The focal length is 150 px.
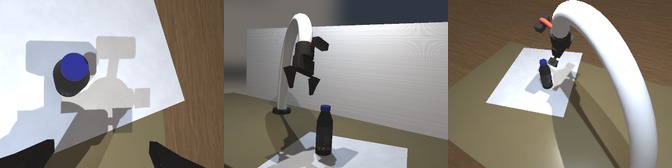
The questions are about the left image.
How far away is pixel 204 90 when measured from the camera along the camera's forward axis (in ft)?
4.70

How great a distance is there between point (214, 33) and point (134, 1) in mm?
1619

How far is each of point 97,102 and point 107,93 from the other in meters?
0.03

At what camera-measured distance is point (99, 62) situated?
330 mm

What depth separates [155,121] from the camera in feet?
1.16

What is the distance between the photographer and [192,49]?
4.791 ft

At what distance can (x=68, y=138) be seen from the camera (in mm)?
287

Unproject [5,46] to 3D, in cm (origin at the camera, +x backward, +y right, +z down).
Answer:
(-27.8, -18.9, -6.5)

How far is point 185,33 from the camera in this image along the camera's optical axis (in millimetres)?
1459

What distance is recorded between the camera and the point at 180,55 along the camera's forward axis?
1.40 meters

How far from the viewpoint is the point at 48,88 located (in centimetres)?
28.9

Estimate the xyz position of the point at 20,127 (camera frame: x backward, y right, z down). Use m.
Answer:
(-0.265, -0.160, 0.076)

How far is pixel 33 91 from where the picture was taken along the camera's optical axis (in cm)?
28.1

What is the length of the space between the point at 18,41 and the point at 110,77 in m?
0.18

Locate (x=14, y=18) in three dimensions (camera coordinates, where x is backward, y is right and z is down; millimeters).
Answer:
(-290, -180, -120)
